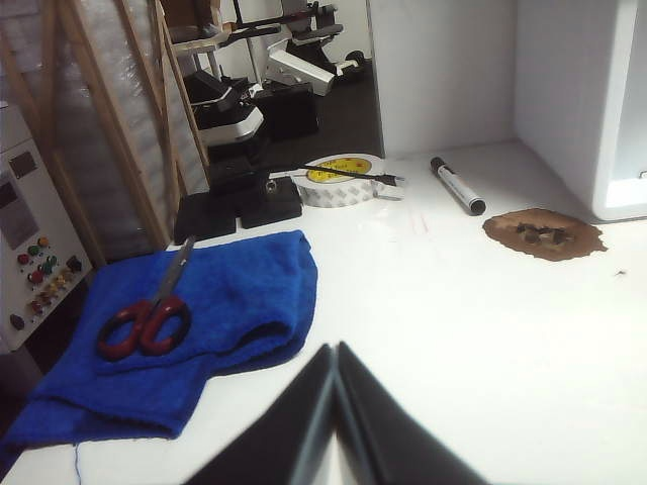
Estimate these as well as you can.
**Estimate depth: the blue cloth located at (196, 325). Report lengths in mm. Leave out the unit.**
369

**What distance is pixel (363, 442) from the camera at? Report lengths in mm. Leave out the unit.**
67

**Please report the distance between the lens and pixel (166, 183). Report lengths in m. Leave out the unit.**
2.05

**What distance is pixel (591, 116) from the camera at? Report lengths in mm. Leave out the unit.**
409

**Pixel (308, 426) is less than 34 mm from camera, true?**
nope

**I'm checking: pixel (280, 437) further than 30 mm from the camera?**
yep

